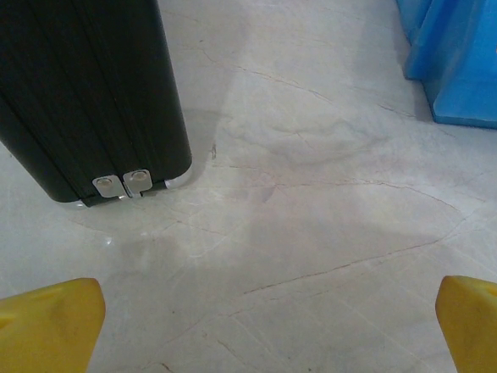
Question: What about the black bar seen at 93,76, within 0.04 meters of the jaw tips? (Y/N)
Answer: N

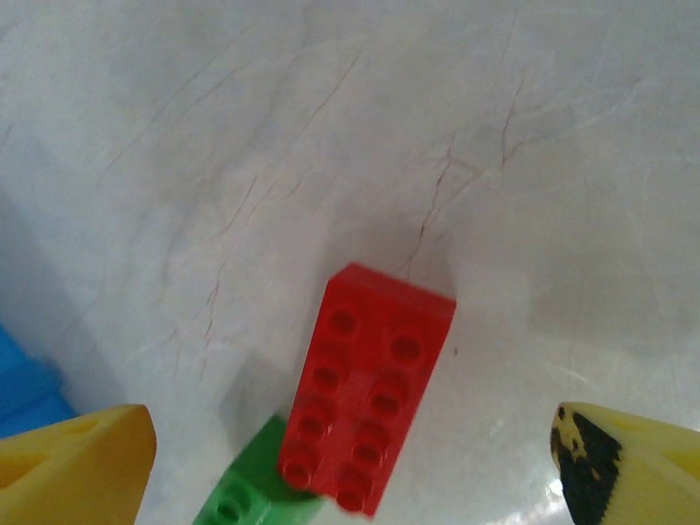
Question: What about the red studded plastic brick seen at 366,388, within 0.032 meters of the jaw tips? (Y/N)
Answer: Y

